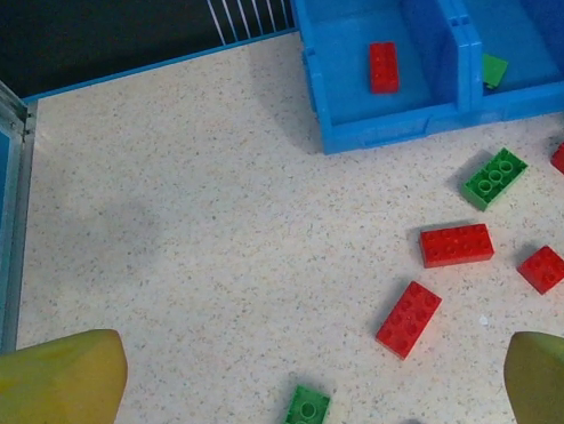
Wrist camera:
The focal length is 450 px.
The bright blue three-compartment plastic tray located at (397, 129) vs the surface at (38, 129), which is nearer the lens?
Answer: the bright blue three-compartment plastic tray located at (397, 129)
What's the range from the camera to the red brick located at (383, 66)?
Answer: 51.7 cm
What distance is there between the surface at (257, 89) and the surface at (249, 278)?
Answer: 24.5 cm
Report the depth value at the surface at (257, 89).
Answer: 56.2 cm
Please report the distance between the lens and the surface at (249, 278).
Answer: 45.9 cm
dist the red brick located at (383, 66) to the surface at (211, 58)?
Answer: 23.3 cm
